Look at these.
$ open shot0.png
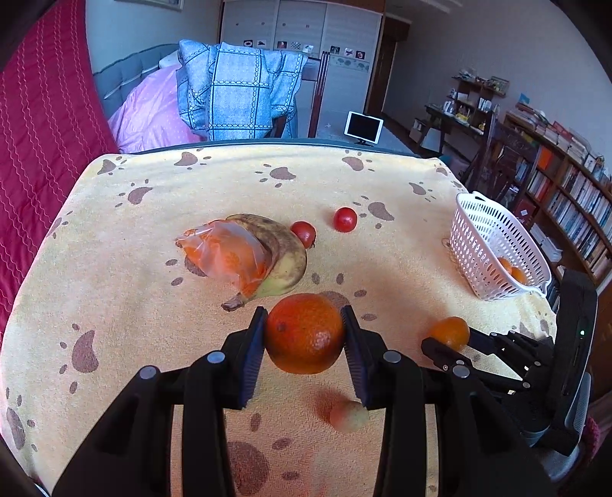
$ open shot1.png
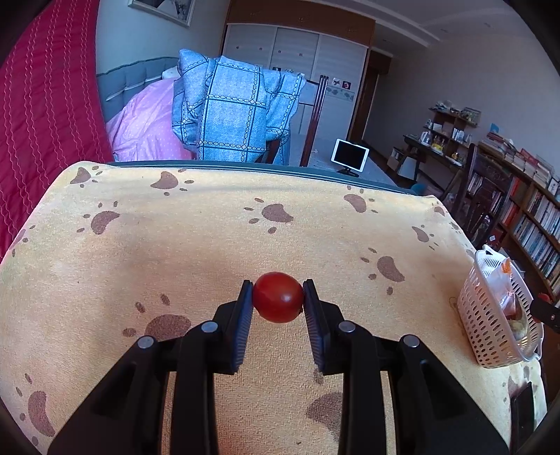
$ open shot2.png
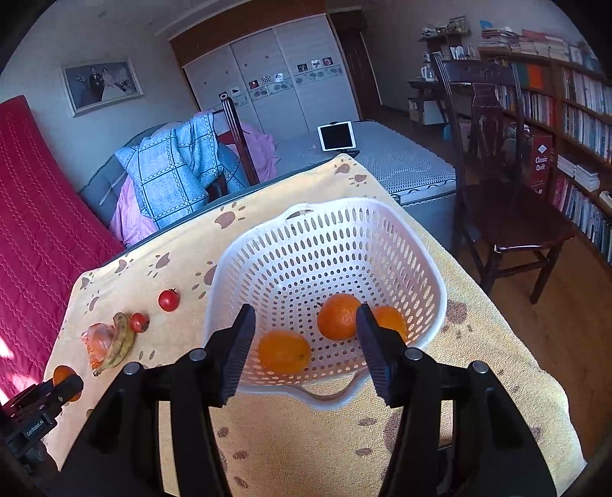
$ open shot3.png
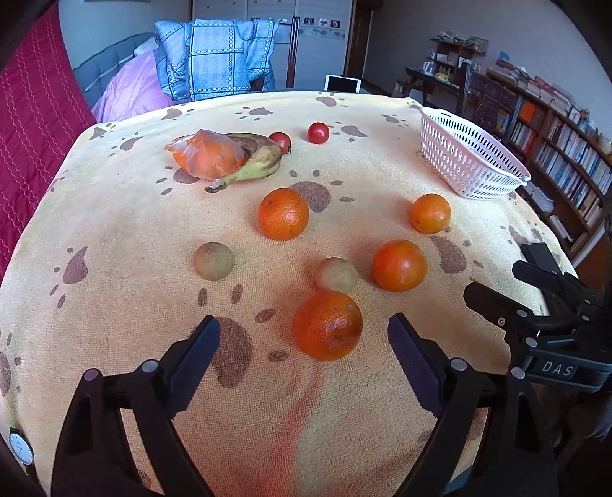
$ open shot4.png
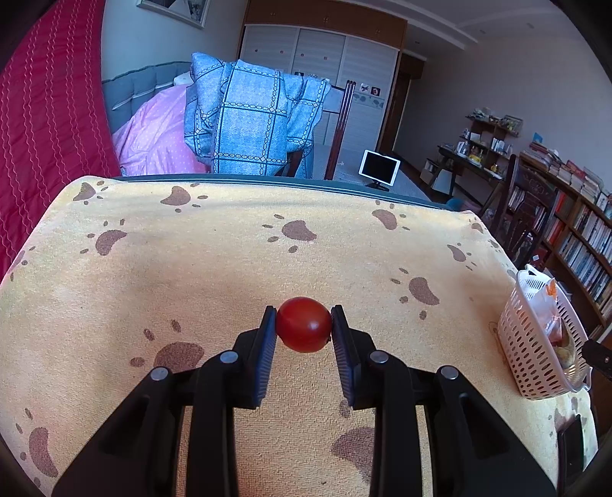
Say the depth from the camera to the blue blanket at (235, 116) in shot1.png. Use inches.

19

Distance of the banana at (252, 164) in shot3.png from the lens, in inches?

8

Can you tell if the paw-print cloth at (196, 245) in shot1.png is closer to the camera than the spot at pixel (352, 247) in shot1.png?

Yes

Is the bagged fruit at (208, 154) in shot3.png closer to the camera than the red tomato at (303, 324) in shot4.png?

No

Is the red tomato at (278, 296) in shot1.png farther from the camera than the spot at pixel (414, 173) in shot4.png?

No

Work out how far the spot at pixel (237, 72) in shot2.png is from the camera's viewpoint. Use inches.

107

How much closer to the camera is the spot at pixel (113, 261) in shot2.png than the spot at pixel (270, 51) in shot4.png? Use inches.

81

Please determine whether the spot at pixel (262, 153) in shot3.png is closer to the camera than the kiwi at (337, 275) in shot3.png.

No

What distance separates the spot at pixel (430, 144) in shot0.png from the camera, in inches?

108

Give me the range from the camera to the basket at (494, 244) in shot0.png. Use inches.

12

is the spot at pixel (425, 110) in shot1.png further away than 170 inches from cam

No

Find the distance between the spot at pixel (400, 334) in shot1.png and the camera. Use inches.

7

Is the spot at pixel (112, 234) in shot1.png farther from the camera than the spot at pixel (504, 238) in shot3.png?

No

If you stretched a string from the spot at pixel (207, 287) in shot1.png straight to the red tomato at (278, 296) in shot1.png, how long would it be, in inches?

4

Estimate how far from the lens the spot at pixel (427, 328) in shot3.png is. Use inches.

6

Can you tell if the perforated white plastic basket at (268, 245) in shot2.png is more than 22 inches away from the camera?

No

